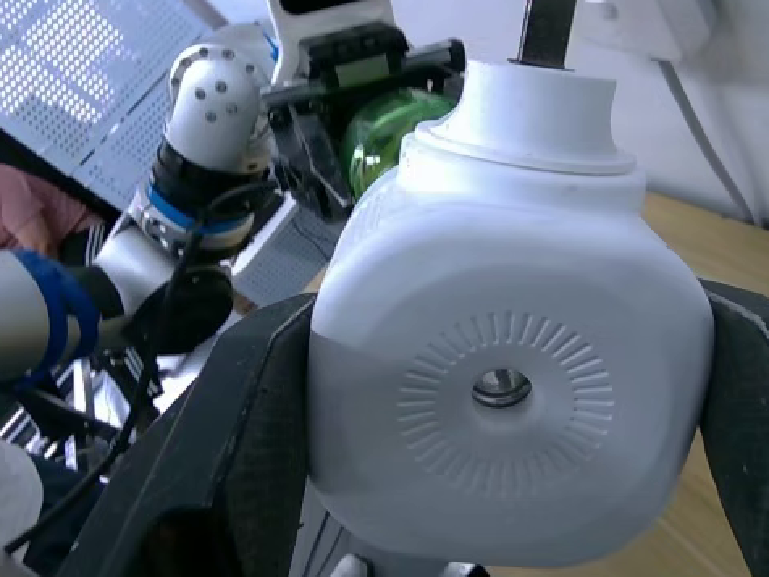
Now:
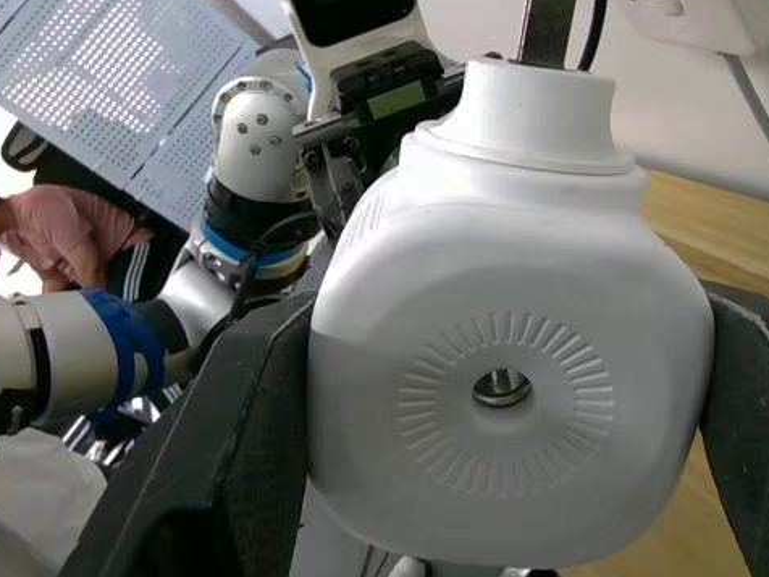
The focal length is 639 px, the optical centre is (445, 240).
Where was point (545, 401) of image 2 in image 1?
moved
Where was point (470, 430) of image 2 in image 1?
moved
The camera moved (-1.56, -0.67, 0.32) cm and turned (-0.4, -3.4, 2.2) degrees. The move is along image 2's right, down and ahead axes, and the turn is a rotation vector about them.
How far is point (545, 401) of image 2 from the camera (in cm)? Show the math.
Match in image 1: it moved, so can't triangulate
Estimated depth ≈ 8.8 cm
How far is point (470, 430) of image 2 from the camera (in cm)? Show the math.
Match in image 1: it moved, so can't triangulate
Estimated depth ≈ 9.0 cm
